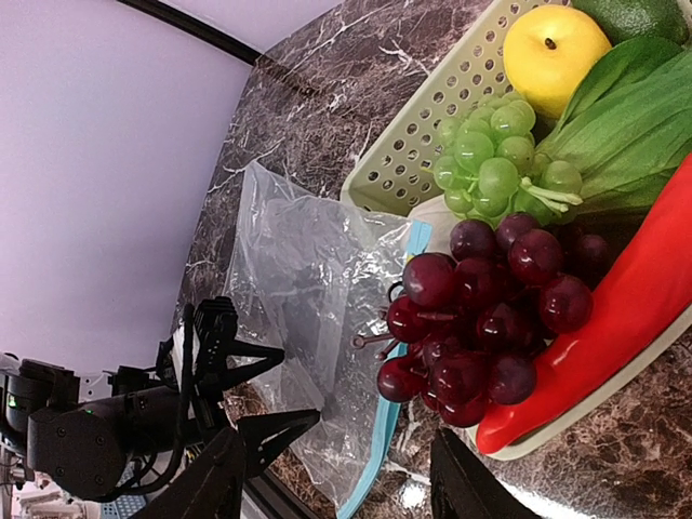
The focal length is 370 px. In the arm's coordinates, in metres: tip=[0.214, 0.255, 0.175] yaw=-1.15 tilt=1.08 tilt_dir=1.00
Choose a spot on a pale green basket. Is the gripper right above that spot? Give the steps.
Pale green basket: at (390, 183)
Going straight down, the gripper lands at: (529, 409)
Error right in the image ≈ -0.062 m
Error up in the image ≈ 0.169 m
Image right, in the arm's axes = (cos(yaw), sin(yaw)) = (cos(-1.15), sin(-1.15)) = (0.408, -0.913)
Image up, in the arm's axes = (-sin(yaw), cos(yaw)) = (0.913, 0.408)
Move = error right · image right + error up · image up = -0.062 · (0.408, -0.913) + 0.169 · (0.913, 0.408) = (0.129, 0.126) m
New position = tip + move = (0.214, 0.255) + (0.129, 0.126) = (0.343, 0.381) m
Distance to move = √(0.129² + 0.126²) = 0.180 m
Lined up (within 0.02 m)? 0.180 ≥ 0.02, so no
